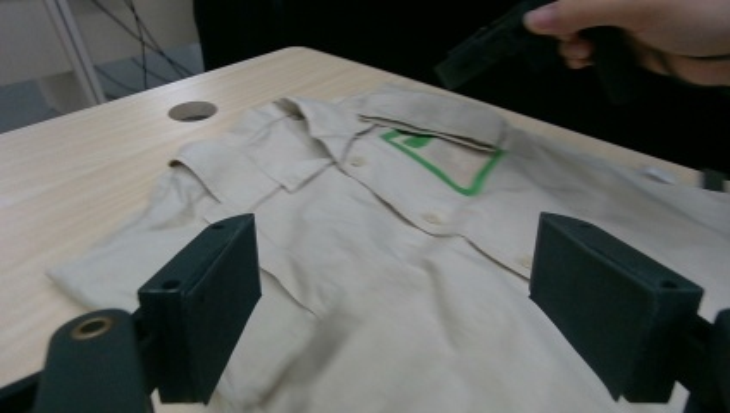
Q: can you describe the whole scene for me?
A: a pale wooden table with a round hole in its top has a beige button-up garment laid across it, with a green outlined patch showing near a flap. two dark gripper jaws stick in from the left and right, open and apart. at the top right a person's hand holds a black object, and the background is mostly dark with some cables at the upper left.
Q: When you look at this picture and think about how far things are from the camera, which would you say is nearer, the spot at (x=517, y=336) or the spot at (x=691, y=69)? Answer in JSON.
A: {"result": "spot at (x=517, y=336)"}
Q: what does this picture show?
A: a light beige button-up garment is spread out on a wooden table, with black gripper jaws in the foreground and a hand holding a dark object above it.
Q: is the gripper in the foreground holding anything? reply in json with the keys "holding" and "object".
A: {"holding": false, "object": null}
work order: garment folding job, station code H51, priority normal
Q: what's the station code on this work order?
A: h51
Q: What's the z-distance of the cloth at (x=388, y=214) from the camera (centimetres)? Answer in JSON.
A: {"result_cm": 29.1}
